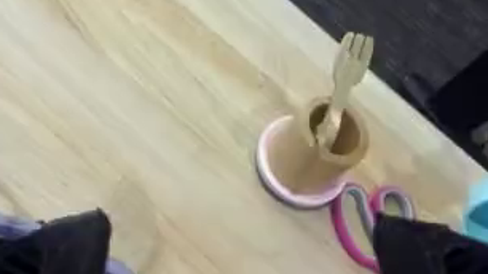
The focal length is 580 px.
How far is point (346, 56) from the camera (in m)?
0.415
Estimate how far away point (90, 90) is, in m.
0.452
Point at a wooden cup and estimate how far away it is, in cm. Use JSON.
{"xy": [308, 166], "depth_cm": 42.8}
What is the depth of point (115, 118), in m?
0.450
